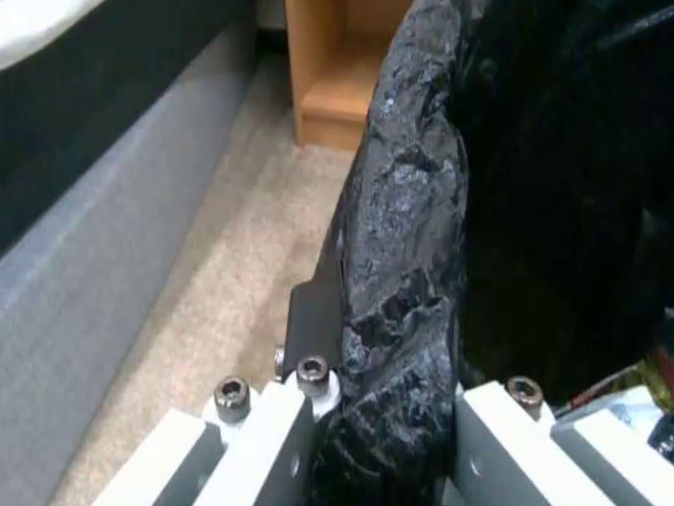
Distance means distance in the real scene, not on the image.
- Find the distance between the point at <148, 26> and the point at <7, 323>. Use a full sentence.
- The distance separating the point at <148, 26> and the point at <7, 323> is roughly 304 millimeters.
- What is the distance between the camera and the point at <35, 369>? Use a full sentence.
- From where the picture was taken, the point at <35, 369> is about 389 millimeters away.
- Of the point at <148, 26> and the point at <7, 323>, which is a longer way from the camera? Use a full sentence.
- From the camera's viewpoint, the farther of the point at <148, 26> and the point at <7, 323> is the point at <148, 26>.
